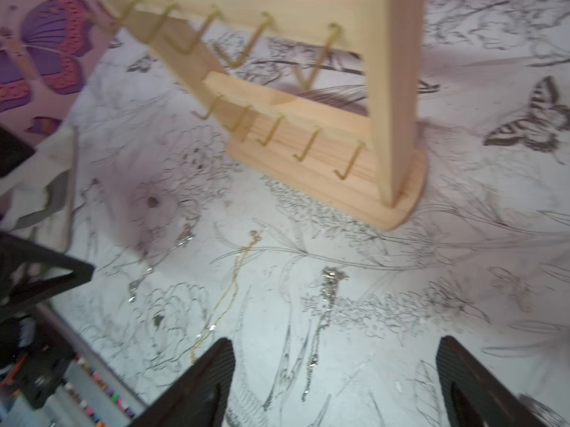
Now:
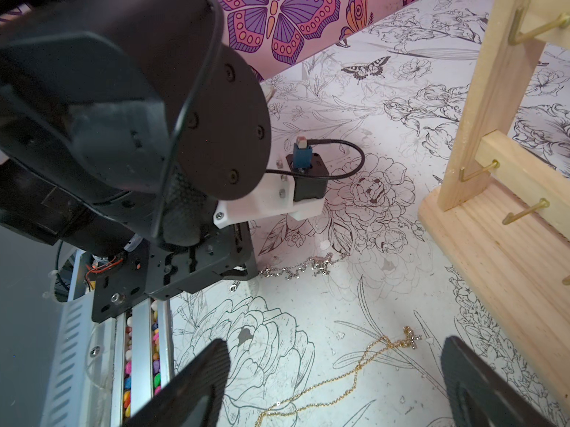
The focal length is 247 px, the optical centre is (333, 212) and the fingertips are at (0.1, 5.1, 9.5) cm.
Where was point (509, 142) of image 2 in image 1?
[222, 75]
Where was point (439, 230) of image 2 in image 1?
[245, 157]
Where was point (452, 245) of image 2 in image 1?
[255, 161]
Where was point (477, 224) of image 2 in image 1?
[263, 136]
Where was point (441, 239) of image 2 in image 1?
[249, 162]
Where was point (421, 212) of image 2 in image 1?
[230, 153]
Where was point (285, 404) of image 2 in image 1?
[203, 332]
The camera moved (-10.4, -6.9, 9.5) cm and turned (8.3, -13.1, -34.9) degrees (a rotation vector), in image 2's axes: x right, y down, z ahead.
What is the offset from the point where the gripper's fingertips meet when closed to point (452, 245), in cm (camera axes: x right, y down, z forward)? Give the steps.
Match in image 1: (255, 161)
Lens distortion: small
Without the rotation = (255, 161) rotated by (-8.3, 13.1, 34.9) degrees = (342, 179)
Parallax in x = 342 − 452 = -110 px
Pixels from centre = 342 − 333 = 9 px
Depth = (focal length × move right − pixels from centre × move ahead) ÷ parallax = (247 × (-10.4) − 9 × 9.5) ÷ (-110) = (-2568.8 − 85.5) ÷ (-110) = -2654.3 ÷ (-110) = 24.1 cm
Right of the camera ≈ 11.7 cm
Down from the camera ≈ 3.0 cm
From the fingertips = (right, down, depth) − fingertips = (11.7, 3.0, 24.1) − (0.1, 5.1, 9.5) = (11.6, -2.1, 14.6) cm
Between the fingers? no
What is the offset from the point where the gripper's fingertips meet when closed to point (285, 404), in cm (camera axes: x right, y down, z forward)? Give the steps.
Match in image 1: (203, 332)
Lens distortion: small
Without the rotation = (203, 332) rotated by (-8.3, 13.1, 34.9) degrees = (210, 283)
Parallax in y = 283 − 404 = -121 px
Pixels from centre = 283 − 212 = 71 px
Depth = (focal length × move down − pixels from centre × move ahead) ÷ parallax = (247 × (-6.9) − 71 × 9.5) ÷ (-121) = (-1704.3 − 674.5) ÷ (-121) = -2378.8 ÷ (-121) = 19.7 cm
Right of the camera ≈ -3.9 cm
Down from the camera ≈ 14.4 cm
From the fingertips = (right, down, depth) − fingertips = (-3.9, 14.4, 19.7) − (0.1, 5.1, 9.5) = (-4.0, 9.3, 10.2) cm
Between the fingers? no
